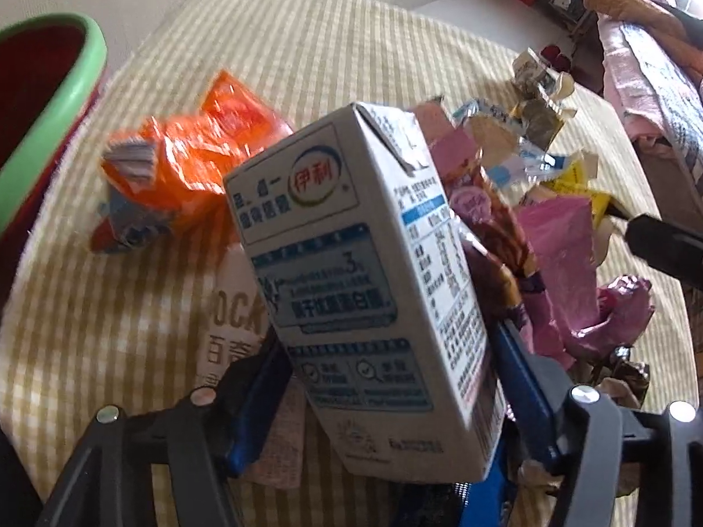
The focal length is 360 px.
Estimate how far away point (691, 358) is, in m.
0.249
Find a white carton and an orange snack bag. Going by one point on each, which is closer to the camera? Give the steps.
White carton: pixel (341, 213), depth: about 7.7 cm
Orange snack bag: pixel (164, 169), depth: about 10.4 cm
Compare the depths: 7.7 < 10.4
Answer: white carton
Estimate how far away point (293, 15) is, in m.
0.272
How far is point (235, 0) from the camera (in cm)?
25.9
